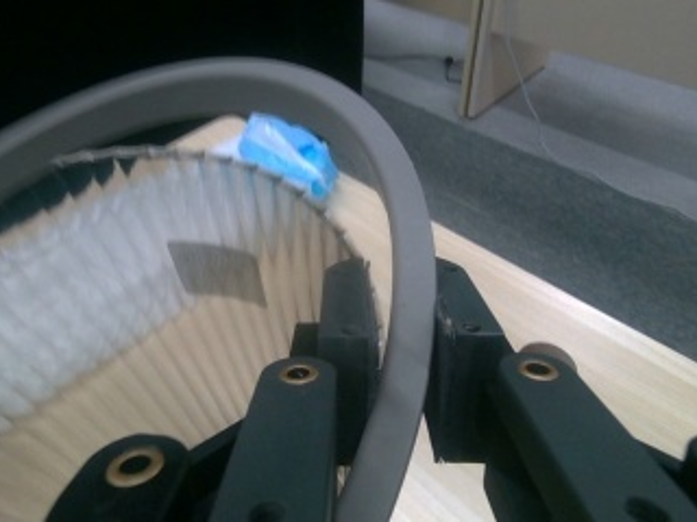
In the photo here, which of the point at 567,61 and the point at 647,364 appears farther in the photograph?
the point at 567,61

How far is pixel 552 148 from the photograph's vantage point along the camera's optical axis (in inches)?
65.21

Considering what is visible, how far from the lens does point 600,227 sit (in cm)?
139.1

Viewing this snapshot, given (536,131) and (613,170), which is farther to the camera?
(536,131)

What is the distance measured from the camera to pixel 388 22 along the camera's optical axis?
237.5cm

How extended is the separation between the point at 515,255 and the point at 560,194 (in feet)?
1.061

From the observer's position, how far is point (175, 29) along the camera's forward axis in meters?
1.141

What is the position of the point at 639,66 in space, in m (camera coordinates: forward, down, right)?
(1.327, -0.549, 0.819)

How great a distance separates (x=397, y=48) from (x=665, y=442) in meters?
2.155

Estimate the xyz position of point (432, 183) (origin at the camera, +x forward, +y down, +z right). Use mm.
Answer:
(1556, -253, 275)

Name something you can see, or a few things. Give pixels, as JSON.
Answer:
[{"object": "ring", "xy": [408, 316]}]

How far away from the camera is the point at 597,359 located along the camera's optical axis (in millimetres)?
402

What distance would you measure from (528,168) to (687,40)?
529mm

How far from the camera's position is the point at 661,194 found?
58.10 inches

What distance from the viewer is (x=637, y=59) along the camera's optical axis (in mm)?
1320

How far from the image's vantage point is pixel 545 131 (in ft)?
5.656

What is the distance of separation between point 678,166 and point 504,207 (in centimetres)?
63.7

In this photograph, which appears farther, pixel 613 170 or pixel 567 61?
pixel 567 61
